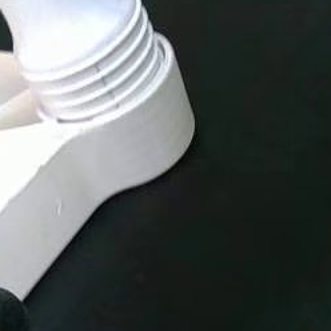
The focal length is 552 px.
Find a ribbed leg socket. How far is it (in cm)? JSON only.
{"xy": [99, 71], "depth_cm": 19.3}
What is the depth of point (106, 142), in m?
0.208
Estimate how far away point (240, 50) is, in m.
0.284
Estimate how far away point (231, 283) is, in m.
0.204
